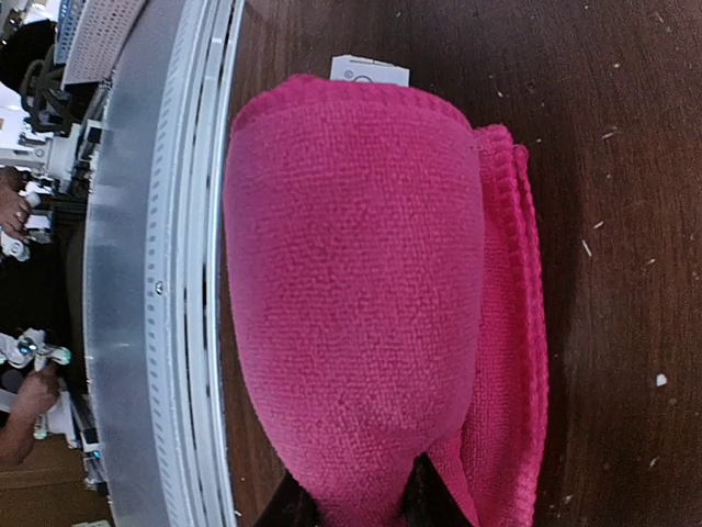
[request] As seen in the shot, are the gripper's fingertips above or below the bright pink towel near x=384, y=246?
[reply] Below.
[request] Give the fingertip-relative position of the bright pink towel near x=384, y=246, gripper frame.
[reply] 0.3 cm to the right, then 6.5 cm up, then 0.5 cm back.
